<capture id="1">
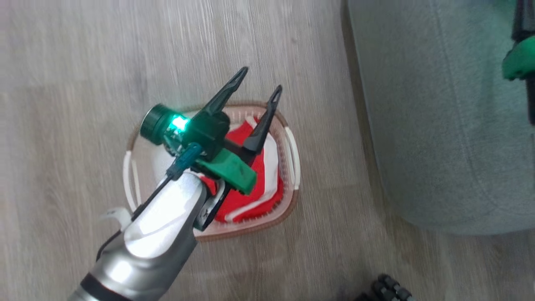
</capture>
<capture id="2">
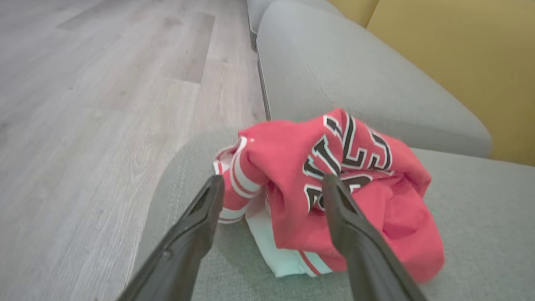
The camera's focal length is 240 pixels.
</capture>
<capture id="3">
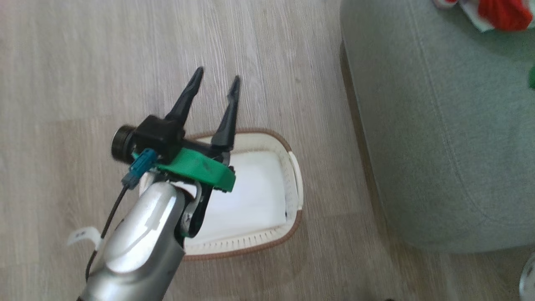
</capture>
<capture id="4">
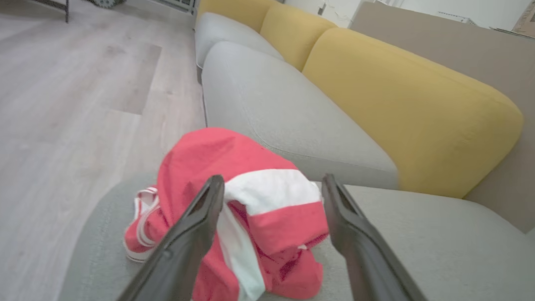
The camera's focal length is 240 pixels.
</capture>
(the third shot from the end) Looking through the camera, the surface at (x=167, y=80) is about 1091mm away.
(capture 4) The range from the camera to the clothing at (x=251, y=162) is 237mm.
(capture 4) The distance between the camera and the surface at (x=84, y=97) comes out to 1089mm.
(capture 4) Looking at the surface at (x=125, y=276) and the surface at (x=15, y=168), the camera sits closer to the surface at (x=125, y=276).
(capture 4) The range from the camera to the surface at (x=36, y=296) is 485mm.
